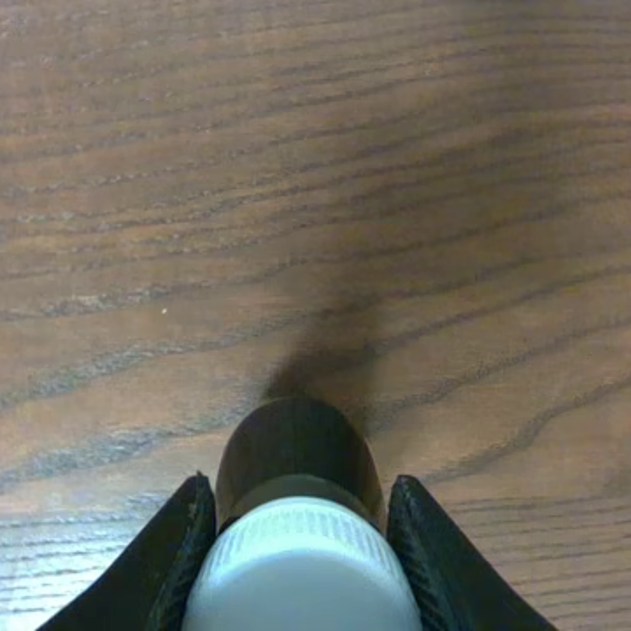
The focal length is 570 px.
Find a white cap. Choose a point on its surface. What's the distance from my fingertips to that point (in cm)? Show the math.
Where the fingertips would meet: at (300, 522), depth ≈ 9.5 cm
White cap: at (300, 570), depth ≈ 6.6 cm
Forward = object depth - fingertip depth = 6.6 - 9.5 = -2.9 cm
Right of the fingertips ≈ 0.0 cm
Down from the fingertips ≈ -0.5 cm
Total distance = √(forward² + right² + down²) = √((-2.9)² + 0.0² + (-0.5)²) = 2.9 cm
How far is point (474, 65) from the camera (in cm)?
18.6
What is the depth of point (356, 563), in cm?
6.7
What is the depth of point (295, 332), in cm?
17.9
